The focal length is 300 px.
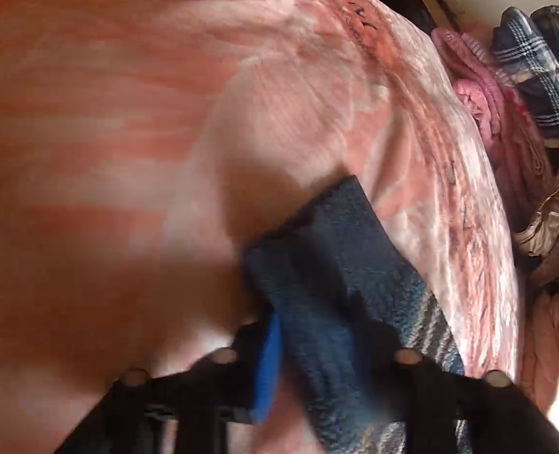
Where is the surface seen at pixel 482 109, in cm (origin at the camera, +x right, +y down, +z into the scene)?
(42.0, -25.3, 49.0)

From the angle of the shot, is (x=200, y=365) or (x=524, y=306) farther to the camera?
(x=524, y=306)

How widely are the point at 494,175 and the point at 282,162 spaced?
60.8 centimetres

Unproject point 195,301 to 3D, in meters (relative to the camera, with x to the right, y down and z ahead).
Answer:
(-0.032, 0.028, 0.108)

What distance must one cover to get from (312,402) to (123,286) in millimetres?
96

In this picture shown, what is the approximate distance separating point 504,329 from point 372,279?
1.461 feet

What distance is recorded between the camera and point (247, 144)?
0.455 ft

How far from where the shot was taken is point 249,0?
0.169m

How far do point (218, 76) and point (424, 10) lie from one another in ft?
4.757

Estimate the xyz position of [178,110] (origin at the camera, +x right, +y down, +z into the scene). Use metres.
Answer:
(-0.045, -0.050, 0.118)

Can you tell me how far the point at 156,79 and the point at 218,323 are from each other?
10.6 centimetres

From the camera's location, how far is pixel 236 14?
156 millimetres

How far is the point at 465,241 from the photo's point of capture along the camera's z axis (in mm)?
292

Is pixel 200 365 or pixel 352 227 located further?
pixel 352 227

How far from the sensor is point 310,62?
19.0 centimetres

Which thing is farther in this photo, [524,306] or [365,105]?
[524,306]

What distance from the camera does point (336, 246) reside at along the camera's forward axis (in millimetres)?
153

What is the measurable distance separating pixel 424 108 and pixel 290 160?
0.789ft

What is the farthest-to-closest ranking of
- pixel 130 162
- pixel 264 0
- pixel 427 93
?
pixel 427 93
pixel 264 0
pixel 130 162

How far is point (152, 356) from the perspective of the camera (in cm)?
9.2

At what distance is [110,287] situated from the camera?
89mm

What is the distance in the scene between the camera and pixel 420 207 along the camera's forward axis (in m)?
0.226

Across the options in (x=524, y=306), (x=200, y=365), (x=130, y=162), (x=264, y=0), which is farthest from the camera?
(x=524, y=306)
